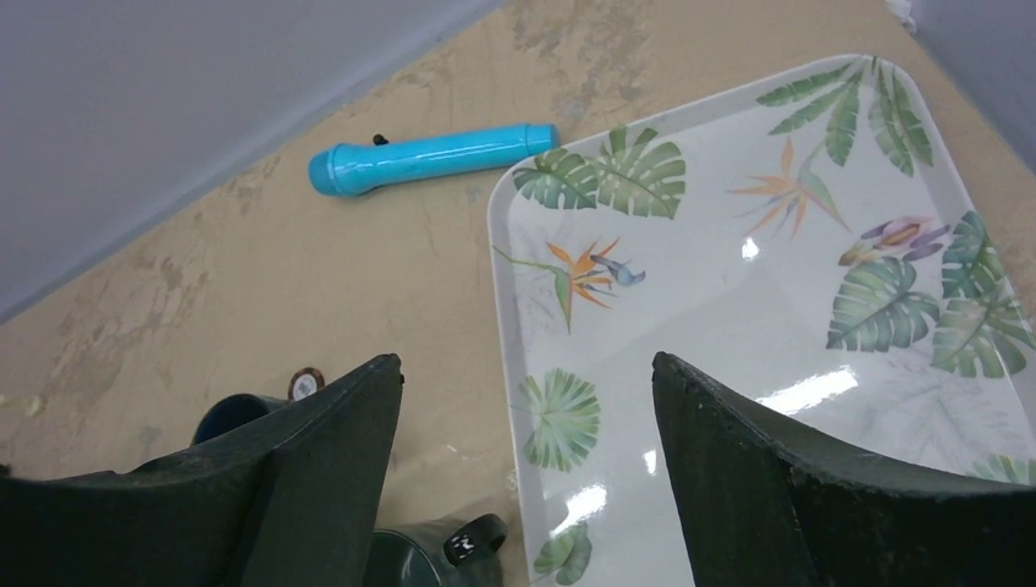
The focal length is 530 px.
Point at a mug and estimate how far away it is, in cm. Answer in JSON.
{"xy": [436, 553], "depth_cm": 30.9}
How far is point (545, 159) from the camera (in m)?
0.423
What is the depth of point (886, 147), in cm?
34.2
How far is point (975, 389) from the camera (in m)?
0.291
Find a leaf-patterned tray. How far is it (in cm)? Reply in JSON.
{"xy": [745, 235], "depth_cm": 35.9}
